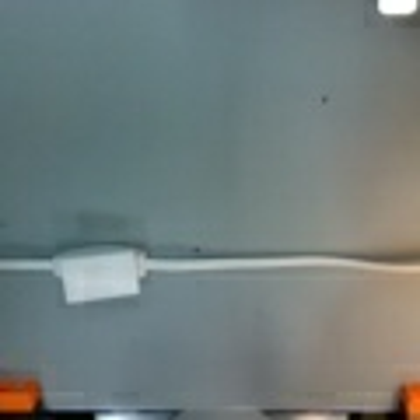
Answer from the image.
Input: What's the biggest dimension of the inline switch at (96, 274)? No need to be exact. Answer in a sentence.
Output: The length of the inline switch at (96, 274) is about 2 inches.
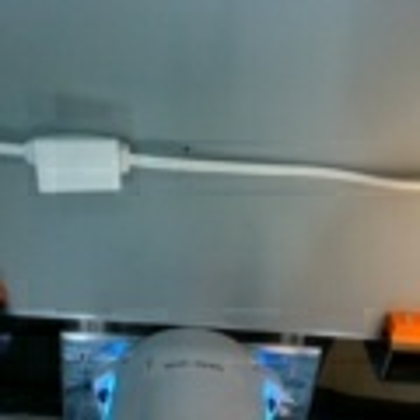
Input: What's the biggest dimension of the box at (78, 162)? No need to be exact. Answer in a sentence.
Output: The length of the box at (78, 162) is about 2 inches.
